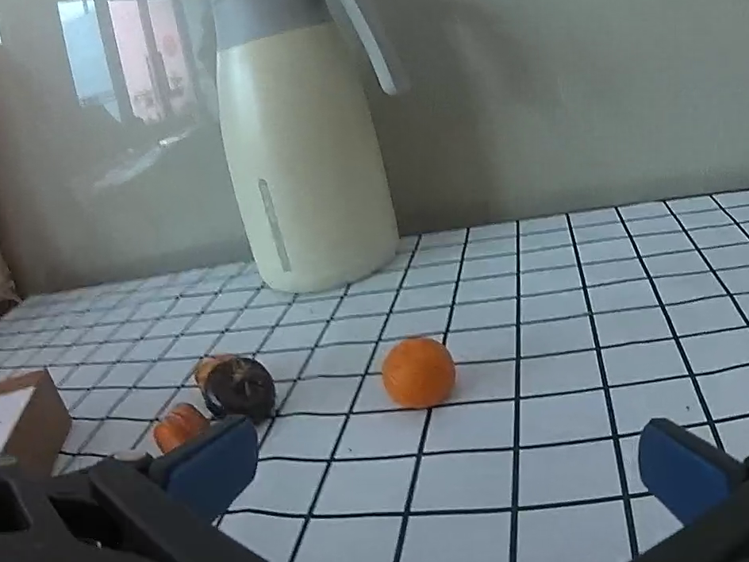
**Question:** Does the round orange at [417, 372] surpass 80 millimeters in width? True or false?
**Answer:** false

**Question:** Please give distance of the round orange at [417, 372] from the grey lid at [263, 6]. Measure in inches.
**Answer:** 12.1 inches

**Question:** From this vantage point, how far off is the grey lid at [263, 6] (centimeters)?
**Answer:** 40.6 centimeters

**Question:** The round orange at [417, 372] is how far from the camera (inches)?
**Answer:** 11.9 inches

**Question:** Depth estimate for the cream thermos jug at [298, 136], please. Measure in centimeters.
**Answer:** 43.9 centimeters

